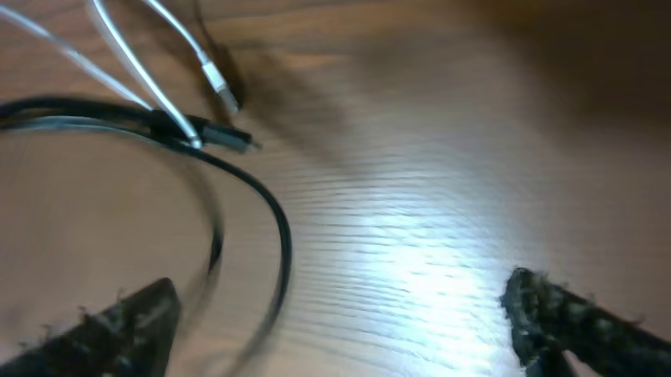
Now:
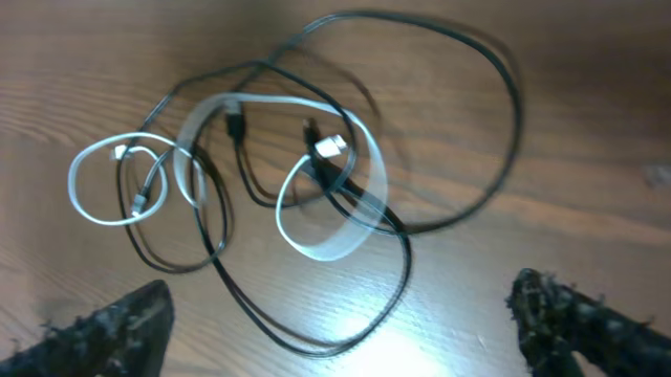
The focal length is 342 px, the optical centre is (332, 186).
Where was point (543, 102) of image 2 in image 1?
out of view
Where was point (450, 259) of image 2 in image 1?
[357, 125]
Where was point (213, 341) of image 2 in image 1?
hidden
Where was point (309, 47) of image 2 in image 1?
out of view
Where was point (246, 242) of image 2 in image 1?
[133, 189]
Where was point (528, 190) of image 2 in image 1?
out of view
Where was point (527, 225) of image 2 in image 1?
[447, 33]
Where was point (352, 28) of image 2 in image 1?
out of view
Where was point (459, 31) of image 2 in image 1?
out of view
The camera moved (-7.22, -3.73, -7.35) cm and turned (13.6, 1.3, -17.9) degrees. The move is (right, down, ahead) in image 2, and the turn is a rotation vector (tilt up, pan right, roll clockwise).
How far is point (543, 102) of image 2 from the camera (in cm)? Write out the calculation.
Match in image 1: out of view, so can't triangulate
Depth ≈ 21.9 cm
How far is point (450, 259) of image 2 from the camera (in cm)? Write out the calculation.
Match in image 1: (357, 125)
Lens distortion: small
With the camera's turn undone = (357, 125) rotated by (-13.6, -1.3, 17.9) degrees = (354, 215)
Parallax in x = 354 - 450 = -96 px
Pixels from centre = 354 - 332 = 22 px
Depth = (focal length · move right - pixels from centre · move ahead) / parallax = (342 · (-7.22) - 22 · (-7.35)) / (-96) = (-2469.24 - (-161.7)) / (-96) = -2307.54 / (-96) = 24.0 cm
